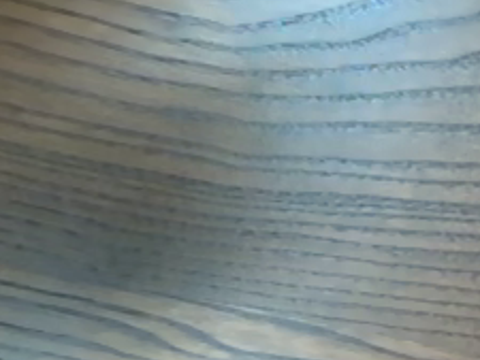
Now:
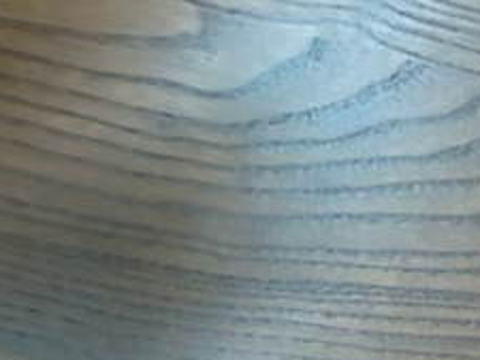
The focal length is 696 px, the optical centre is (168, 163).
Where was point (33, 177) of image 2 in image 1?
[30, 81]
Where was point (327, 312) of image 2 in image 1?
[338, 225]
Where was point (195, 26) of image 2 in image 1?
out of view
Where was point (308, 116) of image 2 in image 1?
[323, 16]
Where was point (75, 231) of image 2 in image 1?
[76, 138]
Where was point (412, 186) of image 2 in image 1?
[432, 93]
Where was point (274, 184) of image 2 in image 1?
[285, 90]
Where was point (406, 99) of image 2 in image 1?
out of view
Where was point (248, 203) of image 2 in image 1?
[258, 110]
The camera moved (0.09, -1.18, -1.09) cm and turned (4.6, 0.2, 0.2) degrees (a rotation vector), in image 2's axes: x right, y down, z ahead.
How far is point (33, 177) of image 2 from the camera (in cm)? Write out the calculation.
Same point in image 1: (30, 81)
Lens distortion: small
Corrected for the turn = (30, 81) rotated by (-4.6, -0.2, -0.2) degrees = (28, 138)
Parallax in y = 138 − 177 = -39 px
Pixels from centre = 138 − 163 = -25 px
Depth = (focal length × move down − pixels from centre × move ahead) ÷ parallax = (696 × (-1.18) − (-25) × (-1.09)) ÷ (-39) = (-821.28 − 27.25) ÷ (-39) = -848.53 ÷ (-39) = 21.8 cm
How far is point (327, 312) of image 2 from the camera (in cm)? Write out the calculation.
Same point in image 1: (338, 225)
Lens distortion: small
Corrected for the turn = (338, 225) rotated by (-4.6, -0.2, -0.2) degrees = (338, 281)
Parallax in y = 281 − 312 = -31 px
Pixels from centre = 281 − 163 = 118 px
Depth = (focal length × move down − pixels from centre × move ahead) ÷ parallax = (696 × (-1.18) − 118 × (-1.09)) ÷ (-31) = (-821.28 − (-128.62)) ÷ (-31) = -692.66 ÷ (-31) = 22.3 cm
